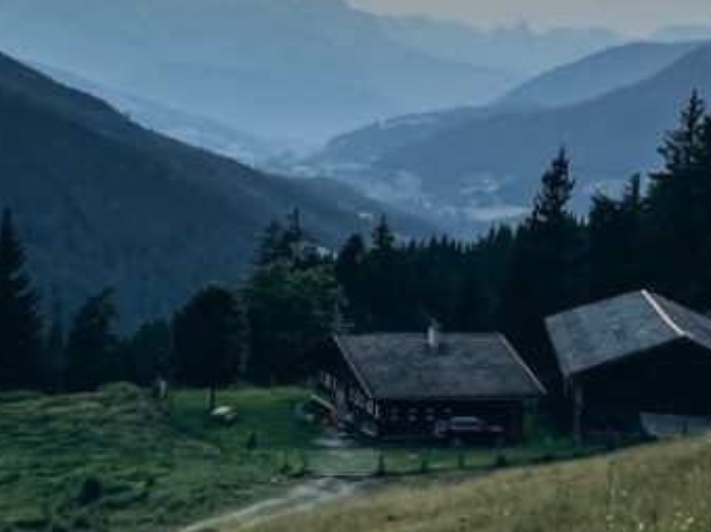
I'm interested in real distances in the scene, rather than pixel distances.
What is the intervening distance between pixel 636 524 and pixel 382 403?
43.5 meters

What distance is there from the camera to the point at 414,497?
103 ft

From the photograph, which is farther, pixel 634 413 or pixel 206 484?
pixel 634 413

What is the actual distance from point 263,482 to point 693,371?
24.8 meters

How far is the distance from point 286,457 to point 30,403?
18.6 m

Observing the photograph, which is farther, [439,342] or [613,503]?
[439,342]

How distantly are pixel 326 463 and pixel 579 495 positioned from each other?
28.7 m

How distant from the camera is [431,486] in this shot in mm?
39351

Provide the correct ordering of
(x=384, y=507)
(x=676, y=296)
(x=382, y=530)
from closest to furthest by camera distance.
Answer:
(x=382, y=530) → (x=384, y=507) → (x=676, y=296)

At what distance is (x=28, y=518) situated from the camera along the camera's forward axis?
36.3 meters

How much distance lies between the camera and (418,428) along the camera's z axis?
194 feet

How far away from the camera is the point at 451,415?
193 ft

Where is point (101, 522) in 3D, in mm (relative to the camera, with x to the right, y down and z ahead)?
(-7807, 7904, 35978)

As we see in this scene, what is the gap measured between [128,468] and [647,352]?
26047mm

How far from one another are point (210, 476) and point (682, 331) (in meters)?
25.0

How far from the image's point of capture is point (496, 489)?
28.9 meters

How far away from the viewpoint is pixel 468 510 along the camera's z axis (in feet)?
82.1

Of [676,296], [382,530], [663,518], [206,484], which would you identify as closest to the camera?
[663,518]

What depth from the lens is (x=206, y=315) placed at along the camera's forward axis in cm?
7759

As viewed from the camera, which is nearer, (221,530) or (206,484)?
(221,530)

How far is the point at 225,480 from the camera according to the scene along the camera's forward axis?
43.1 m

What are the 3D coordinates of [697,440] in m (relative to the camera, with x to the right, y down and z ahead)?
(8.84, 4.55, 31.14)

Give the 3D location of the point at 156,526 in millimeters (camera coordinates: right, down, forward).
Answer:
(-6054, 7929, 35598)
